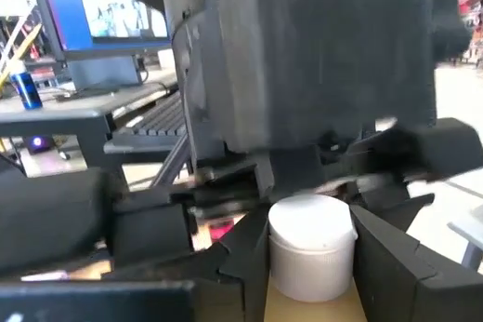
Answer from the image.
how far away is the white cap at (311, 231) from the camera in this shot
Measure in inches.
Close to 3.4 inches.
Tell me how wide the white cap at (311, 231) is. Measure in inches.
That'd be about 1.0 inches.
